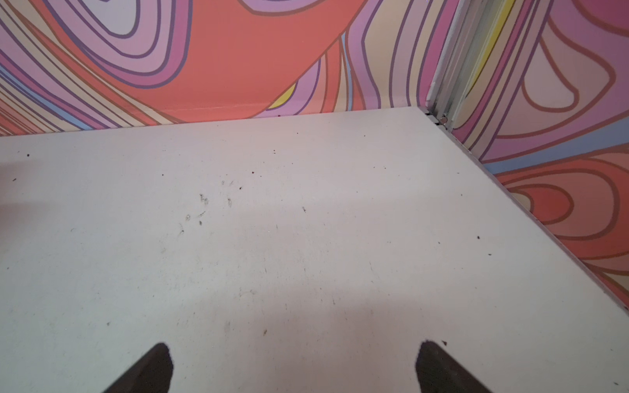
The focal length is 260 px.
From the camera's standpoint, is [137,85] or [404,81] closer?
[137,85]

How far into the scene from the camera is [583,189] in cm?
27.5

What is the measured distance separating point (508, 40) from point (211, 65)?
37.6cm

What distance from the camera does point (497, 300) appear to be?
19.7 cm

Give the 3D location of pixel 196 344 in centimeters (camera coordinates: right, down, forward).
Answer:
(-7.7, 9.0, 16.2)

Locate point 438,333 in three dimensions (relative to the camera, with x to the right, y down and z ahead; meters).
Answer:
(0.081, 0.085, 0.177)

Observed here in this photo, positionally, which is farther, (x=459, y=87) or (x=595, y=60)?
(x=459, y=87)

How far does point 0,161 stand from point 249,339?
378 millimetres

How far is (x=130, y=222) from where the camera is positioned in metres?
0.230

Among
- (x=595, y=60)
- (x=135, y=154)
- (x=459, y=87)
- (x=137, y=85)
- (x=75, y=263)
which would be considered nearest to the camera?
(x=75, y=263)

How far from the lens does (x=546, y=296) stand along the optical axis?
202 mm

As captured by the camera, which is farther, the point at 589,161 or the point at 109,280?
the point at 589,161

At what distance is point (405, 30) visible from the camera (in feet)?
1.253

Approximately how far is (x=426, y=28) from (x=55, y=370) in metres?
0.506

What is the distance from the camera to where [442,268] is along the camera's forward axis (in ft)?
0.700

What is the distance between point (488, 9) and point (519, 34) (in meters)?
0.057

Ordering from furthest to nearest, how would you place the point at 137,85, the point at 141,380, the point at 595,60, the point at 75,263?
the point at 137,85 → the point at 595,60 → the point at 75,263 → the point at 141,380

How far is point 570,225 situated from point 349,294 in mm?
254

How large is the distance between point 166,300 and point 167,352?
0.114 metres

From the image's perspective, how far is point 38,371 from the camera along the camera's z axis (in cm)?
14.4

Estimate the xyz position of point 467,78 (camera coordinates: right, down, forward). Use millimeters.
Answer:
(218, -159, 405)

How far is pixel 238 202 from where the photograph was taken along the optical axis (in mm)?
255

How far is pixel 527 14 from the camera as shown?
317 mm
